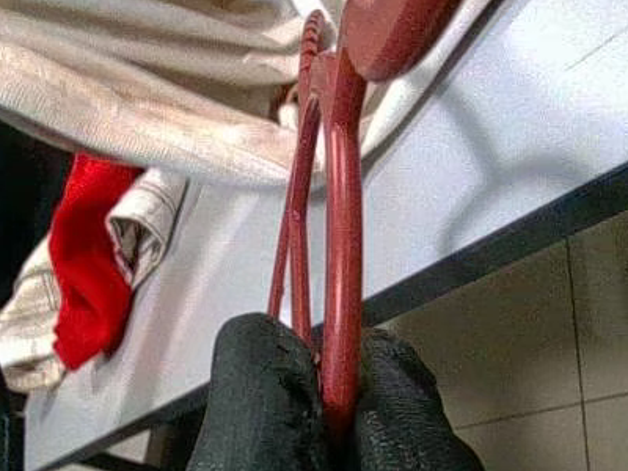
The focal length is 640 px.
the point at (164, 332) distance from viewpoint (cm) ... 41.4
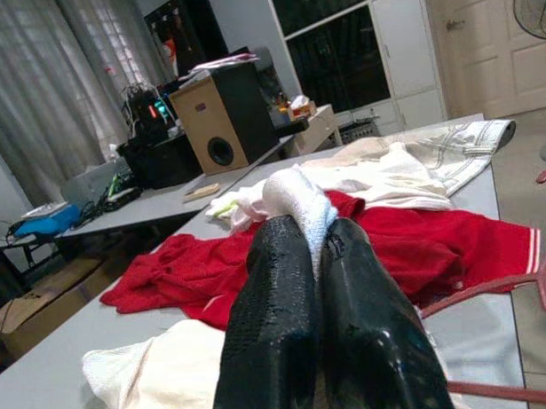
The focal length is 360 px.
the point at (407, 284) distance from viewpoint (cm) ... 34.8
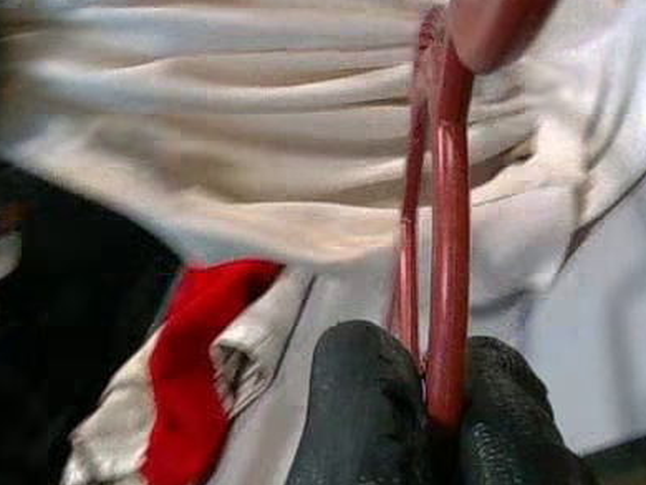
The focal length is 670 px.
the point at (17, 141) distance from viewpoint (cm) ... 26.6
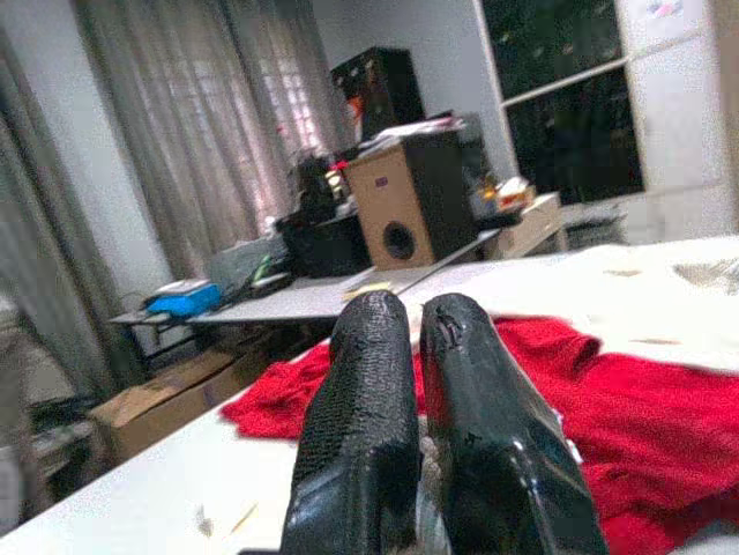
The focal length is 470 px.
the point at (610, 411) distance from viewpoint (cm) ... 33.9
